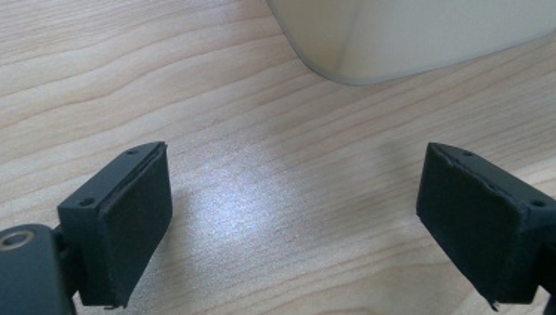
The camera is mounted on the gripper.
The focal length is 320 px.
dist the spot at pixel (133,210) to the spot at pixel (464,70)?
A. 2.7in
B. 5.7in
B
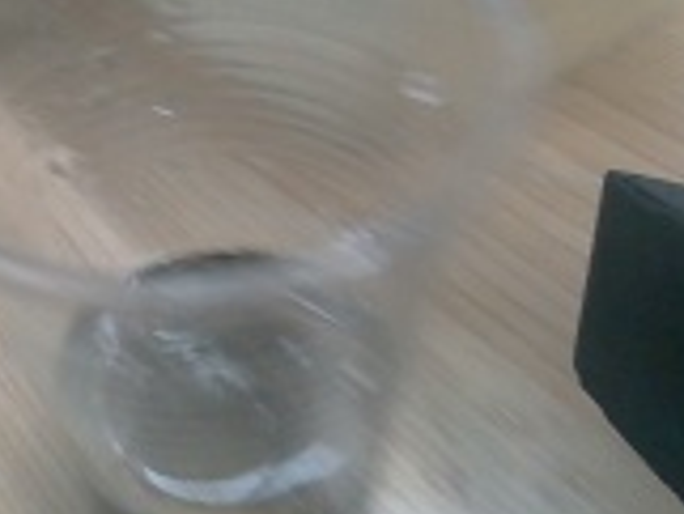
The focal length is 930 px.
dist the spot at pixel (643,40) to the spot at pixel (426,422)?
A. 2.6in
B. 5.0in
B
